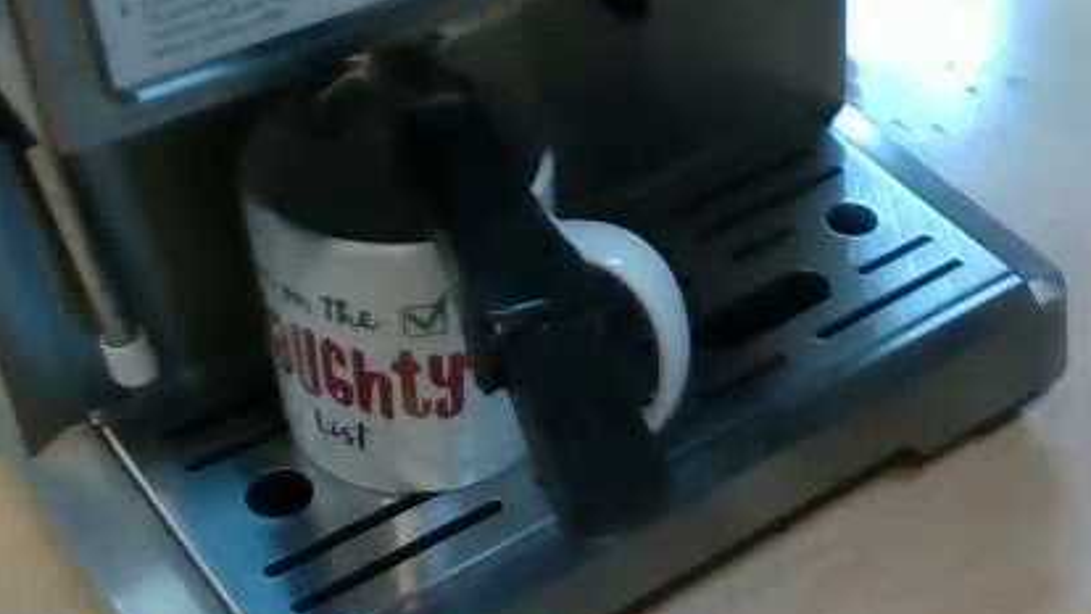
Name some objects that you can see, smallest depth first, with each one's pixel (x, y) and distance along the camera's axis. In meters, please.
- black portafilter: [538, 320], 0.313 m
- white mug: [378, 388], 0.428 m

